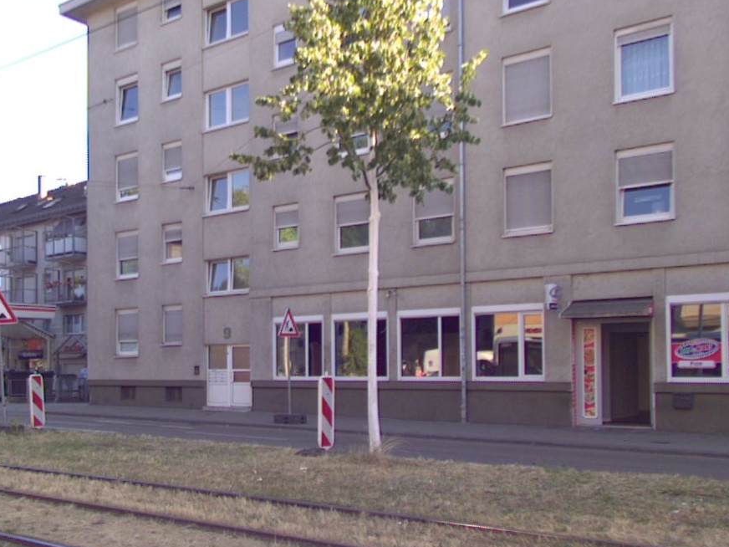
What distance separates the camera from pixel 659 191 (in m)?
24.1

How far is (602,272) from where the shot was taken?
20.4 meters

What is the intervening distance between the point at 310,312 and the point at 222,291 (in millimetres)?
4593

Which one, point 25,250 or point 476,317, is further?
point 25,250

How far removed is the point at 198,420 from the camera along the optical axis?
905 inches

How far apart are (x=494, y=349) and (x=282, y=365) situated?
6.57m

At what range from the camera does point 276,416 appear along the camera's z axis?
2434 centimetres

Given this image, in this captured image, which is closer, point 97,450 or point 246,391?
point 97,450

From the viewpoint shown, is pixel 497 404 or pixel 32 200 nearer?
pixel 497 404

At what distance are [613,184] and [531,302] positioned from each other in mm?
3155

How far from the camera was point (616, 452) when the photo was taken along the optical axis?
1608cm

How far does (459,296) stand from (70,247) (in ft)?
119

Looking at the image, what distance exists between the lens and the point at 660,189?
79.3ft

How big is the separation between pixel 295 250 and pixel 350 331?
4.79 m

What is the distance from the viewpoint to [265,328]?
25.2 m

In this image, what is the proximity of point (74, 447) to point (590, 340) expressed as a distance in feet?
40.4

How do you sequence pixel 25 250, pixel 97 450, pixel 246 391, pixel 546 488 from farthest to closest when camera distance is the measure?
pixel 25 250 → pixel 246 391 → pixel 97 450 → pixel 546 488

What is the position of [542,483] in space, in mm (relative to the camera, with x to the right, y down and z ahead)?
(1907, 2232, 9387)

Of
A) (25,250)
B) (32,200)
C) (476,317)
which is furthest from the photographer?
(32,200)

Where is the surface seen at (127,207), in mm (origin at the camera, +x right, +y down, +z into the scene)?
(-8351, -2332, 28803)

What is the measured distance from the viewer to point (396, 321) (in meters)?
23.0

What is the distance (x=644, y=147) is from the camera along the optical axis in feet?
66.3

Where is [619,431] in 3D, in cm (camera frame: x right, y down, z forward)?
(545, 339, 1911)
